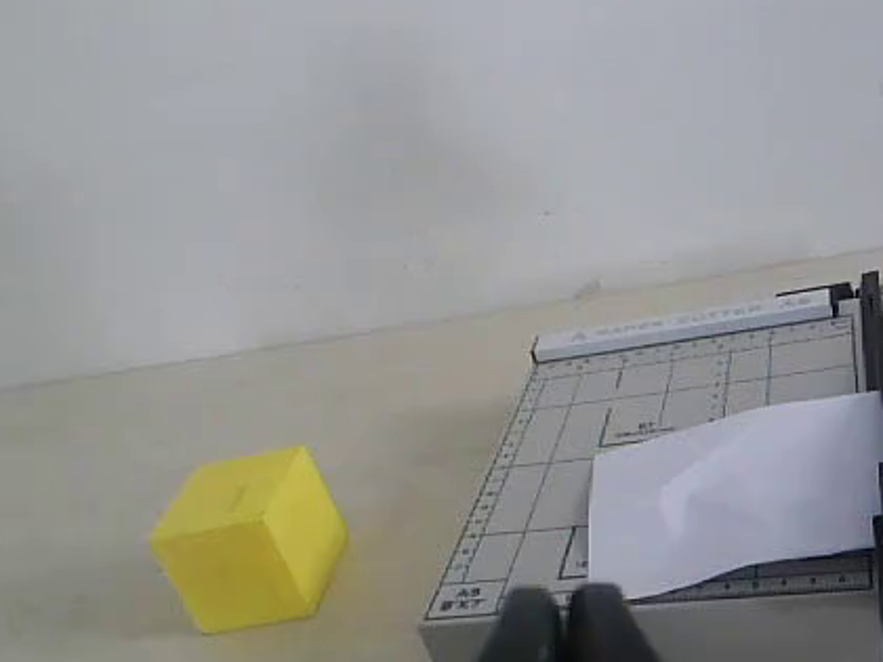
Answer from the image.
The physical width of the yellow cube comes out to 9.1 cm.
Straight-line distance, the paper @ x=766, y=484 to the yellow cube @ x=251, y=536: 23.5 cm.
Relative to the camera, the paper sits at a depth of 41.5 cm.
